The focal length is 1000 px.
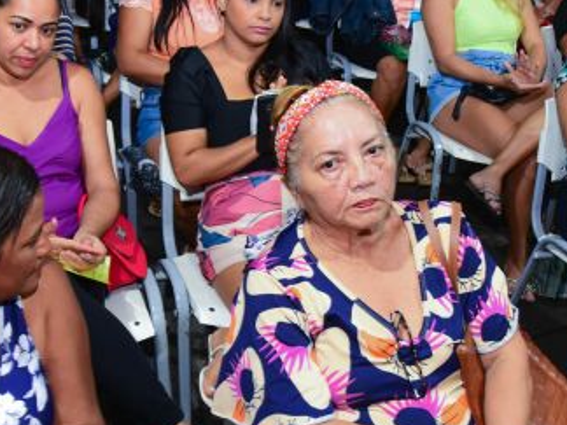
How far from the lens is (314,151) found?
7.31 feet

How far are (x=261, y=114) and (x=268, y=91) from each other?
9.5 inches

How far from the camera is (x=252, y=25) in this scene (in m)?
3.41

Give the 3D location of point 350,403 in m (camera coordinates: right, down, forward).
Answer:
(0.14, 0.41, 2.18)

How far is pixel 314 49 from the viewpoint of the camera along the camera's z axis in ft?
12.2

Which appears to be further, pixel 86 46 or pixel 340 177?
pixel 86 46

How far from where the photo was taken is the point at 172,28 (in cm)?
438

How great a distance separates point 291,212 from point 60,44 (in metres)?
1.71

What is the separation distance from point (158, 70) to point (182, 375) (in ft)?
5.04

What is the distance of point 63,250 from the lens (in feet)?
9.51

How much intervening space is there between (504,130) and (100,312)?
234 centimetres

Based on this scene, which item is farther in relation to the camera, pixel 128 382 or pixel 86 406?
pixel 128 382

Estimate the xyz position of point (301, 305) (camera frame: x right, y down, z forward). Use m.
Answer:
(0.04, 0.20, 2.18)

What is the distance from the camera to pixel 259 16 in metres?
3.40

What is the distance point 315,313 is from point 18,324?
63cm

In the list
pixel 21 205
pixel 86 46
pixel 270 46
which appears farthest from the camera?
pixel 86 46

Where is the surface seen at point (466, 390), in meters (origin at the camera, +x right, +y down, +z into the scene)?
(0.41, 0.40, 2.29)

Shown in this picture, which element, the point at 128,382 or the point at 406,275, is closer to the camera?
the point at 406,275

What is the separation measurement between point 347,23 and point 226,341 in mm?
3711

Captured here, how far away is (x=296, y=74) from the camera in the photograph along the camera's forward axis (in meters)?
3.55

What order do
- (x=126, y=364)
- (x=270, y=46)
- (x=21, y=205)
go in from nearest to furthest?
(x=21, y=205), (x=126, y=364), (x=270, y=46)

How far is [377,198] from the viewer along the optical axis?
86.4 inches

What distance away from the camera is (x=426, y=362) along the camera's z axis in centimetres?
224
